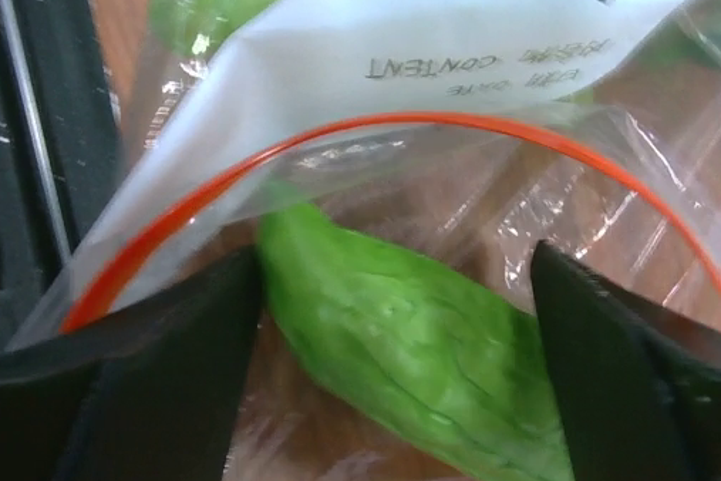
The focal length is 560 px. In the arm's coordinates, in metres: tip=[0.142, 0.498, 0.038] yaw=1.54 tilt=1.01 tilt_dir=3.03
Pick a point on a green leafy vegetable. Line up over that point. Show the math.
Green leafy vegetable: pixel (417, 359)
Going straight down, the gripper lands at: (394, 256)
Gap right in the picture ~ 0.002 m
Gap up in the picture ~ -0.023 m
Picture right, in the arm's axes = (cos(yaw), sin(yaw)) = (cos(1.54), sin(1.54)) = (0.031, 1.000)
Picture up, in the arm's axes = (-sin(yaw), cos(yaw)) = (-1.000, 0.031)
Move = gap right * picture right + gap up * picture up = 0.002 * (0.031, 1.000) + (-0.023) * (-1.000, 0.031) = (0.023, 0.001) m
Goal = tip + move = (0.142, 0.498) + (0.023, 0.001) = (0.165, 0.499) m
Distance to move = sqrt(0.023**2 + 0.001**2) = 0.023 m
Lined up before moving (within 0.02 m)? 0.023 >= 0.02, so no
